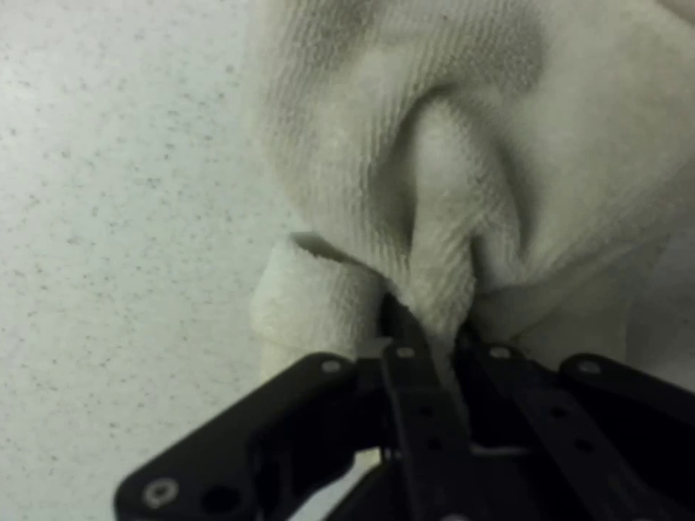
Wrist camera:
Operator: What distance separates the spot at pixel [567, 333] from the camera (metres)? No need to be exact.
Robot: 0.16
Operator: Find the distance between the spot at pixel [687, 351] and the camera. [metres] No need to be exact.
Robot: 0.17
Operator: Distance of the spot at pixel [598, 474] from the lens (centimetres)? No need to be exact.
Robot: 8
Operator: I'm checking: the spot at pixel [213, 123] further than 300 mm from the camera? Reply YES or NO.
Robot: NO
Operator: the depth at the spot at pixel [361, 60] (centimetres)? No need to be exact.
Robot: 14
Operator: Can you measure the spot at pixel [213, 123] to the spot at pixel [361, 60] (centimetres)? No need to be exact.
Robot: 5
